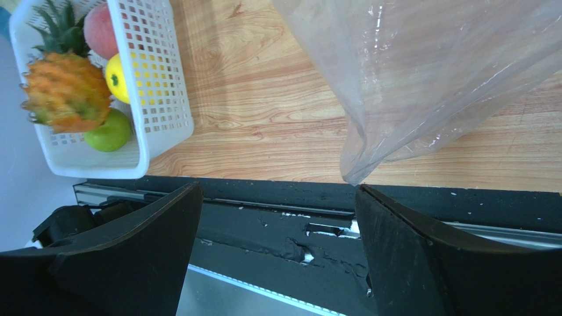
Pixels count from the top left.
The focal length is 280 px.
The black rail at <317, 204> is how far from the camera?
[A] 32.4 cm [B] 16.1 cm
A
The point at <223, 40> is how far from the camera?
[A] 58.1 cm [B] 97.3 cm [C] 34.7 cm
C
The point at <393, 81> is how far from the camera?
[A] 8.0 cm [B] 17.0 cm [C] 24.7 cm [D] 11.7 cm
C
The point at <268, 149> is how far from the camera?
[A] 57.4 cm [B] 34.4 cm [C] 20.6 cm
B
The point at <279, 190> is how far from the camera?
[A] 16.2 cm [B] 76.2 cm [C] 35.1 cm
C
